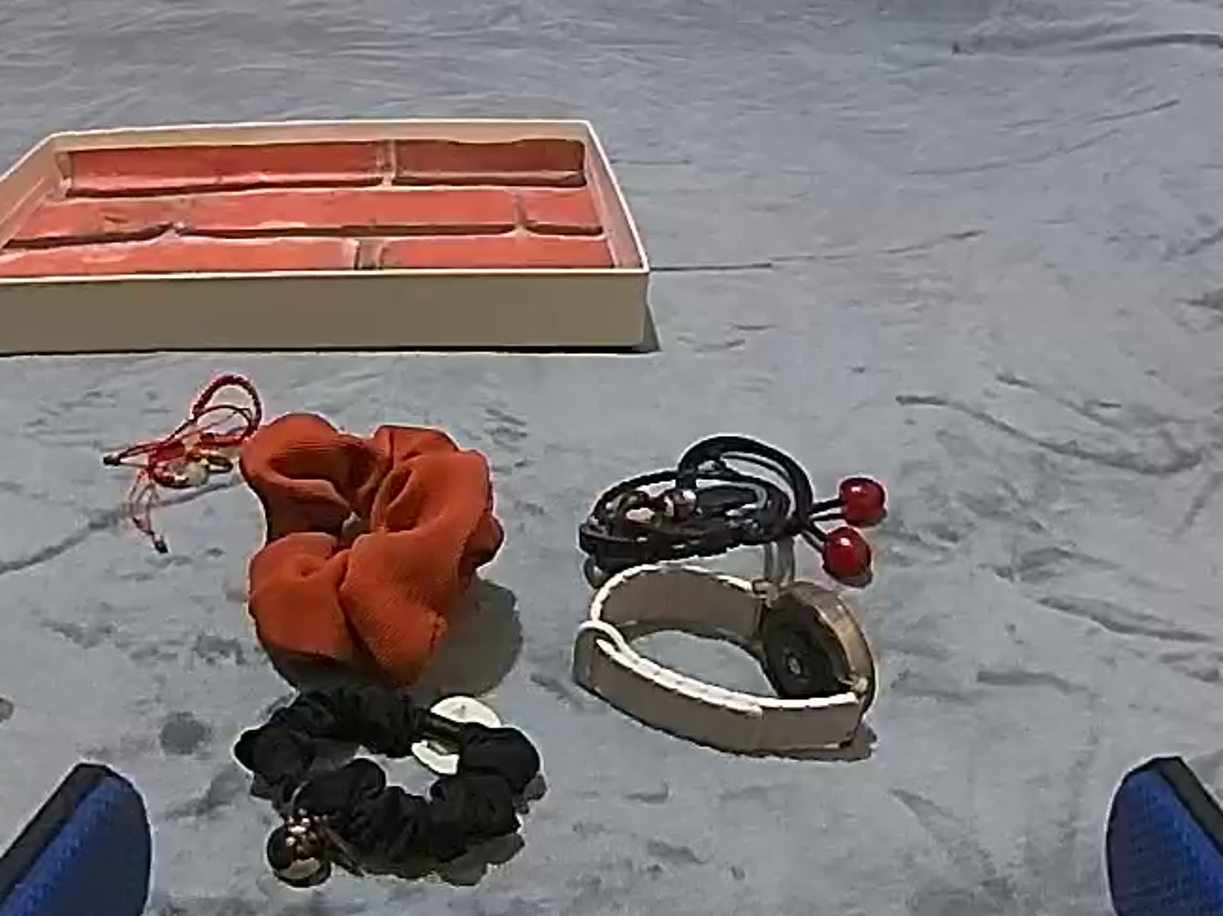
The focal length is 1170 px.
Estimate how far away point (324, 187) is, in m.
0.642
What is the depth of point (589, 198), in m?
0.648
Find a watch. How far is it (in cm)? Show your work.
Location: (821, 664)
Edges: (578, 633), (873, 686)
Apparent size = √((873 − 578)² + (686 − 633)²) = 300 px
Physical size ≈ 8.1 cm
Depth = focal length × physical size ÷ apparent size = 1170 × 8.1 ÷ 300 = 31.6 cm
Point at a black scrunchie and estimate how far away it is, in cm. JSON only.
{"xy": [339, 809], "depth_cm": 25.2}
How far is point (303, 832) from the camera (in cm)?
25.4
